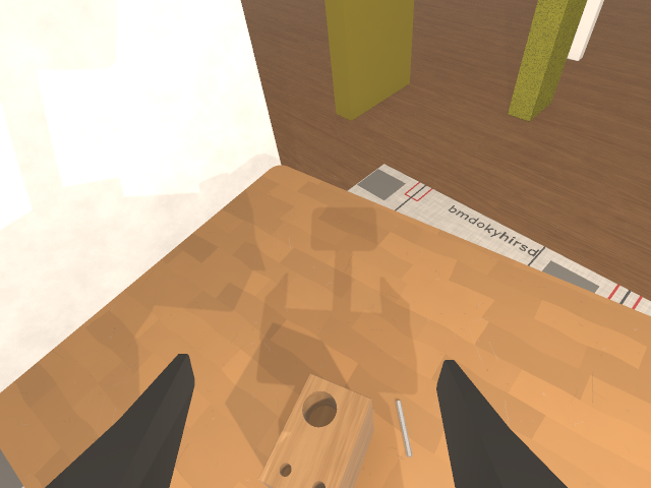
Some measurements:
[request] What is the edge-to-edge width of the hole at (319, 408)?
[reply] roughly 23 millimeters
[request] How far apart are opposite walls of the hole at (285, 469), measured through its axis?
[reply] roughly 7 millimeters
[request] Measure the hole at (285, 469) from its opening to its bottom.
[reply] roughly 12 millimeters
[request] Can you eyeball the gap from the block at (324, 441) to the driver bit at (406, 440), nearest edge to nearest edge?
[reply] roughly 22 millimeters
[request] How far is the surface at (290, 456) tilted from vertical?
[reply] roughly 90 degrees
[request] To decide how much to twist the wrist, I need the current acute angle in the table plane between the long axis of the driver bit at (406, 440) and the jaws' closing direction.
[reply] roughly 84 degrees
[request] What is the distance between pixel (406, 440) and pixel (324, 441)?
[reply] roughly 93 millimeters
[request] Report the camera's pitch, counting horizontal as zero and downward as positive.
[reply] roughly 49 degrees
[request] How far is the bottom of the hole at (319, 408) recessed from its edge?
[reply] roughly 30 millimeters
